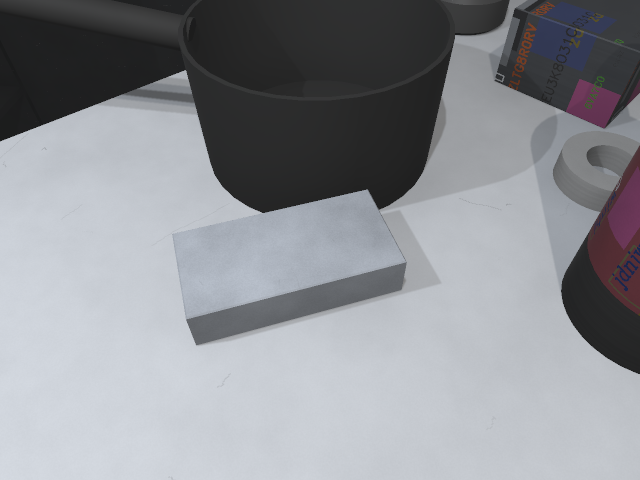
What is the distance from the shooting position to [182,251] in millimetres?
285

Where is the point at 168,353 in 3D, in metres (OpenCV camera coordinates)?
(-0.081, 0.061, 0.275)

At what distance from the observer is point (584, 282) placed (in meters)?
0.268

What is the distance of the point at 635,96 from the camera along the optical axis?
1.379 feet

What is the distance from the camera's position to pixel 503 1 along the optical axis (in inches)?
18.72

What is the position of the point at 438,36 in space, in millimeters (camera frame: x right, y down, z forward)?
(78, -134, 338)

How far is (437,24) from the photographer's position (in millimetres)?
337

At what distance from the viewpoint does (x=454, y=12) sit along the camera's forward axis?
0.475 m

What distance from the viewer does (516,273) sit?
307 mm

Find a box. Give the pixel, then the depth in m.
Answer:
(285, 265), 0.277 m

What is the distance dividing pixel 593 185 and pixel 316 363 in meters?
0.212

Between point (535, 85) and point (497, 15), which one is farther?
point (497, 15)

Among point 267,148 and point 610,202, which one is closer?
point 610,202

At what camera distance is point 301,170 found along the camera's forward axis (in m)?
0.300

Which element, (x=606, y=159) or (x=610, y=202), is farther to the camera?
(x=606, y=159)

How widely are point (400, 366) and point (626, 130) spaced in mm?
277

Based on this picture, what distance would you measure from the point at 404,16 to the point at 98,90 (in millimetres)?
981
